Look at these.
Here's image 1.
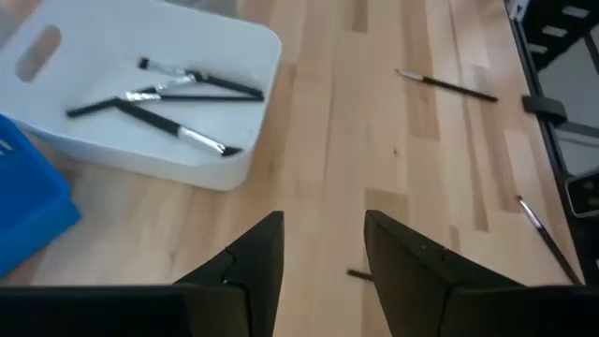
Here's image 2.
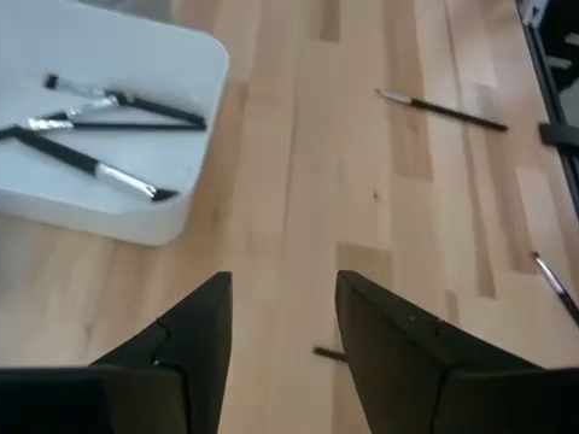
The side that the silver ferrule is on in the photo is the left.
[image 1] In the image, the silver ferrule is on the left.
